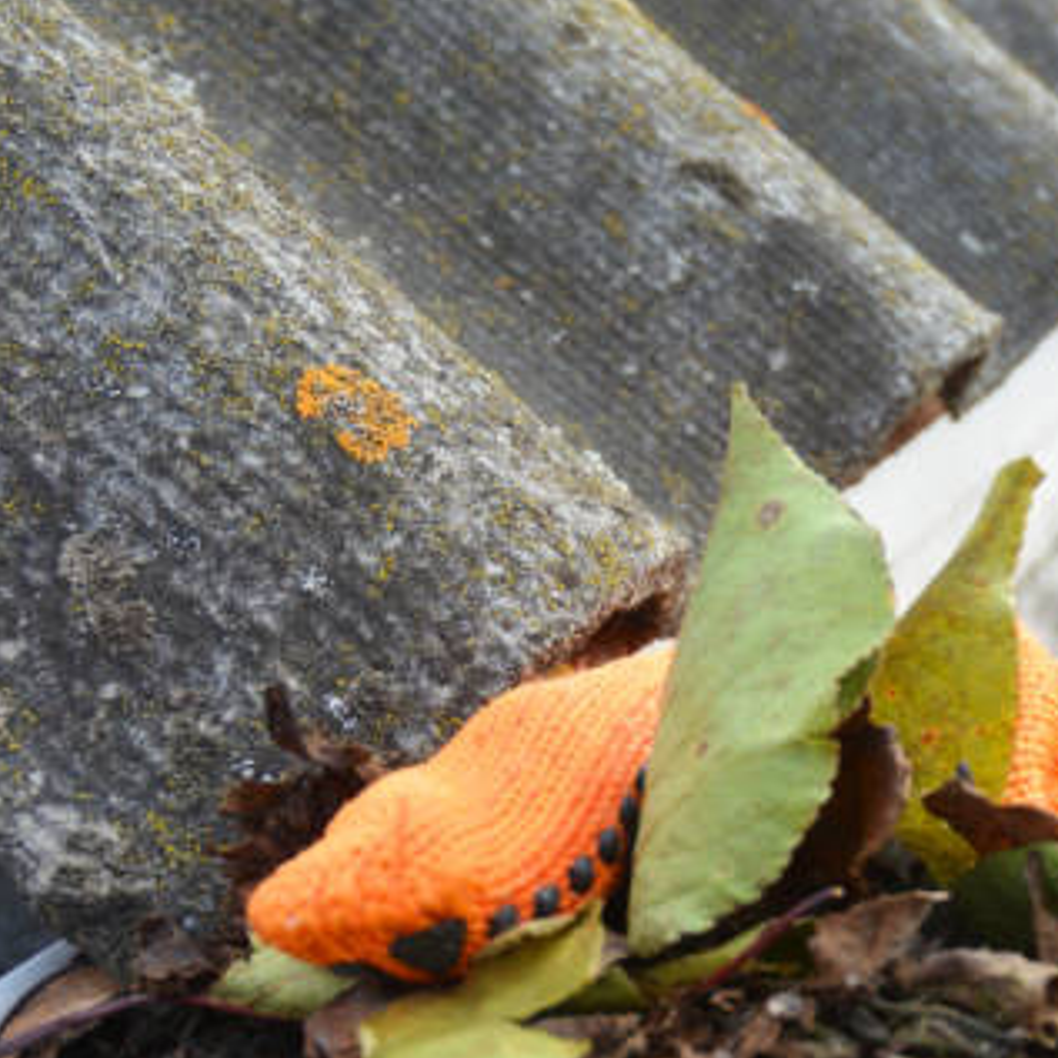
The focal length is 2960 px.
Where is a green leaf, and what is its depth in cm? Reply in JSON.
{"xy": [752, 689], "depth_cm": 39.8}
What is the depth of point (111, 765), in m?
0.430
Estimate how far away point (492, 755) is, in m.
0.410
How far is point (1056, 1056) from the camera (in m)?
0.381
